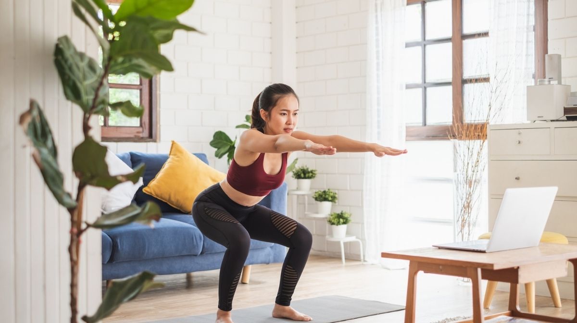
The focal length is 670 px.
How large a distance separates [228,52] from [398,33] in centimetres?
158

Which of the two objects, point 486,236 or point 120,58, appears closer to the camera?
point 120,58

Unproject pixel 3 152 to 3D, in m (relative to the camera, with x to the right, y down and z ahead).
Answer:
(-0.75, -0.02, 1.75)

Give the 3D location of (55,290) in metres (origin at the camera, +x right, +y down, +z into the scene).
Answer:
(-0.64, 0.35, 1.84)

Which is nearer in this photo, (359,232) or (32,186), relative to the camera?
(32,186)

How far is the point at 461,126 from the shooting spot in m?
5.05

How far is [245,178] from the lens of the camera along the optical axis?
129 inches

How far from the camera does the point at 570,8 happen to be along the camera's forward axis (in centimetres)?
446

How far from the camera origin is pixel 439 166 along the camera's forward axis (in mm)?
5438

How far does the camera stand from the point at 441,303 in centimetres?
399

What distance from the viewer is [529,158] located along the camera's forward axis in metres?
4.23

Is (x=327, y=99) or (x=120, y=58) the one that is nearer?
(x=120, y=58)

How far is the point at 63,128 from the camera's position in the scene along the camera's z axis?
1.84 metres

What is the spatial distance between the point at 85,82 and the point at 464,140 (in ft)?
12.2

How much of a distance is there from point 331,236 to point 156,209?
14.4ft

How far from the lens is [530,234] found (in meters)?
2.94

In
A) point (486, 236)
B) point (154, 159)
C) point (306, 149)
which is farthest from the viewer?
point (154, 159)

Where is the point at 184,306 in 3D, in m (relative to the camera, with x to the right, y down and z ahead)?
(-0.61, 0.85, 3.93)

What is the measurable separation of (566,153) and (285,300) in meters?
1.95

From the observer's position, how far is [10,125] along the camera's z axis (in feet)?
5.79

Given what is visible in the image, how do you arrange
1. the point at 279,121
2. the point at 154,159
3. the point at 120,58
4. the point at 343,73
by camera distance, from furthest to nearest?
the point at 343,73 → the point at 154,159 → the point at 279,121 → the point at 120,58

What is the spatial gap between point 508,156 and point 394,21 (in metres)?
1.68

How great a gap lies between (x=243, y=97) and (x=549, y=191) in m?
3.66
